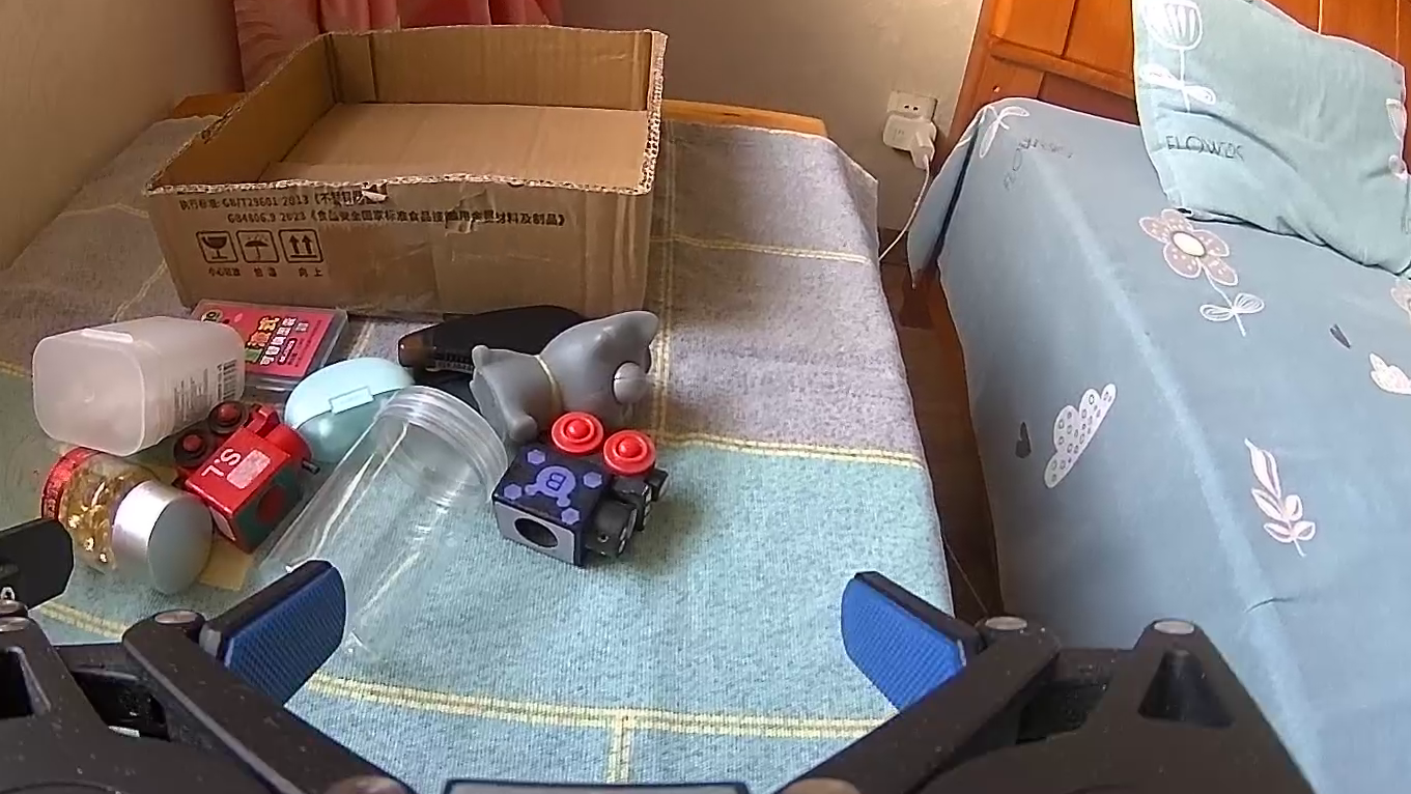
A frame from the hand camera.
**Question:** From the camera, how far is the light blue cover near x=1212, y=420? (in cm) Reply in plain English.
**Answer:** The light blue cover near x=1212, y=420 sits 49.4 centimeters from the camera.

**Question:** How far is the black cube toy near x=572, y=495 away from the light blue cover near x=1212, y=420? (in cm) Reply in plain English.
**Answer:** A straight line from the black cube toy near x=572, y=495 to the light blue cover near x=1212, y=420 would be 57.5 centimeters long.

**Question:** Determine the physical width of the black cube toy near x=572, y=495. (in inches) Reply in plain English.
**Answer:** The breadth of the black cube toy near x=572, y=495 is about 2.1 inches.

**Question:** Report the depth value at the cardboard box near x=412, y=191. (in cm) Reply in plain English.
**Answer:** The cardboard box near x=412, y=191 is at a depth of 32.2 centimeters.

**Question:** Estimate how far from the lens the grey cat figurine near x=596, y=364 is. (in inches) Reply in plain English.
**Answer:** The distance between the lens and the grey cat figurine near x=596, y=364 is 11.7 inches.

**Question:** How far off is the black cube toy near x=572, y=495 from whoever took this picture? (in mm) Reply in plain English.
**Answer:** Along the camera's viewing axis, the black cube toy near x=572, y=495 is 270 millimeters out.

